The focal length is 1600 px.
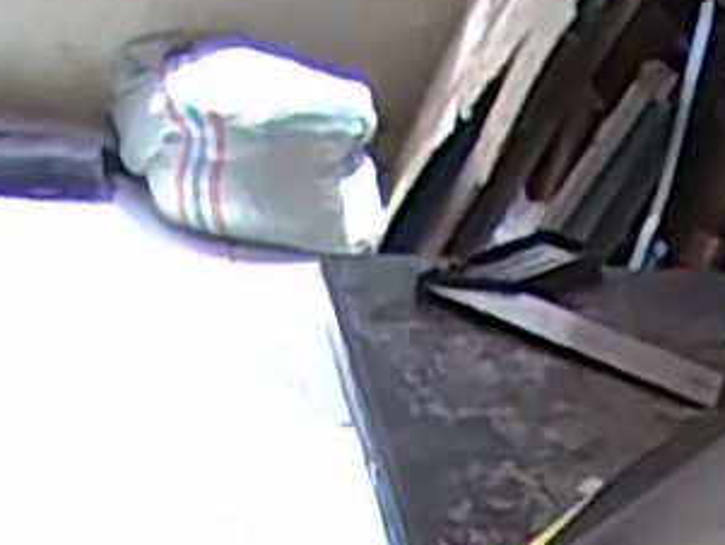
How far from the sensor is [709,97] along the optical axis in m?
2.816

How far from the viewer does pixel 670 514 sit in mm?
572

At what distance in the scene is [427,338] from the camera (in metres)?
0.840

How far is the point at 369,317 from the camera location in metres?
0.860

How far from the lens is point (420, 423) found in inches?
29.72

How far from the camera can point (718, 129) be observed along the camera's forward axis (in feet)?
9.217

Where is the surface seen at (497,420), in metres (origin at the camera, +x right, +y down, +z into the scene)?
(0.062, 0.069, 0.755)

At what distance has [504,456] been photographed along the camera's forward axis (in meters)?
0.717

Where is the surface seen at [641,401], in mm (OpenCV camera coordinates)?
(133, 62, 787)

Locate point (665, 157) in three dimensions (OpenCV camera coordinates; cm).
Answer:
(51.5, -19.4, 283.9)

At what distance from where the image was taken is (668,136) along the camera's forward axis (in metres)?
2.820

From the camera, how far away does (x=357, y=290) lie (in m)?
0.888
